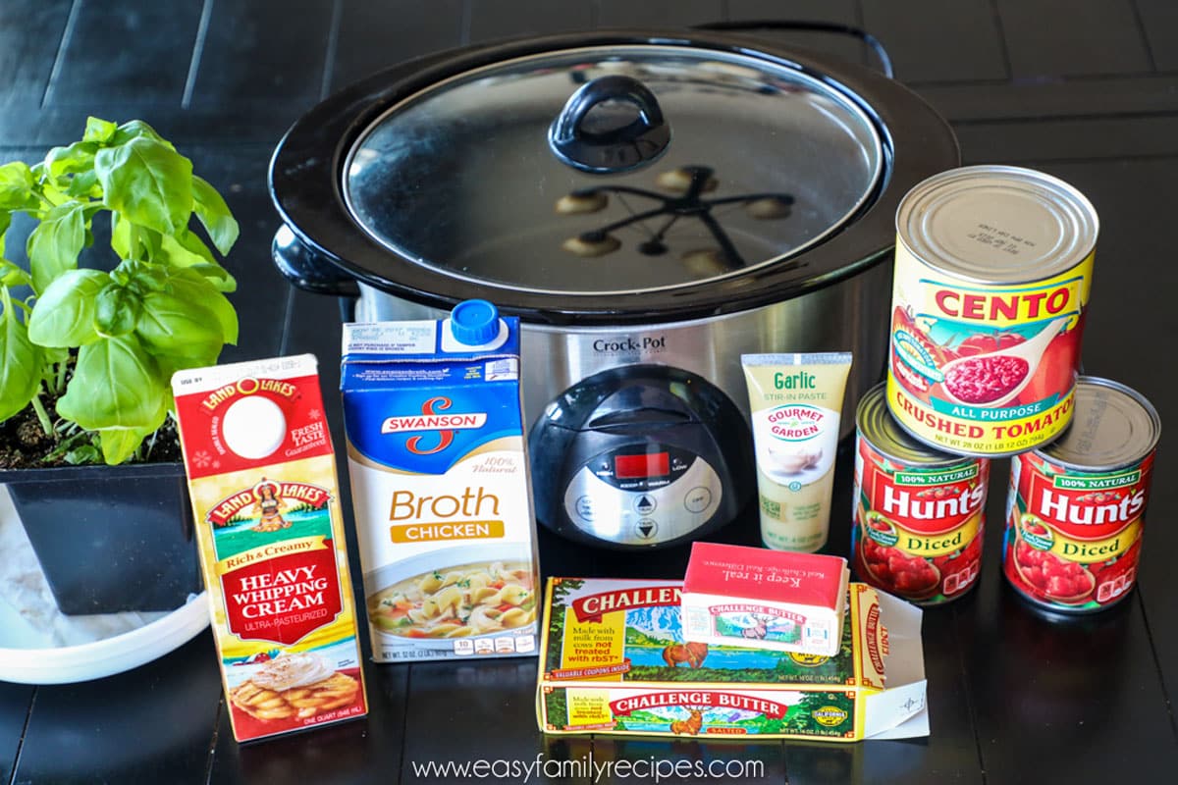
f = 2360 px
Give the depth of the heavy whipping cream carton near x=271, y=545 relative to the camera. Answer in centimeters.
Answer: It's 126.0 cm away.
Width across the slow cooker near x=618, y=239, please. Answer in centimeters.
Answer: Close to 36.4 cm.
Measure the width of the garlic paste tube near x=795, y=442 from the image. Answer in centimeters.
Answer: About 4.9 cm, judging by the image.
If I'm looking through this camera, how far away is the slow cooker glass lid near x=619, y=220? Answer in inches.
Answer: Somewhere near 54.1 in.
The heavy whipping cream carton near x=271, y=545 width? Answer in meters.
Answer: Looks like 0.077 m.
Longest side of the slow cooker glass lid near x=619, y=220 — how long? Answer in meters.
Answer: Looks like 0.321 m.
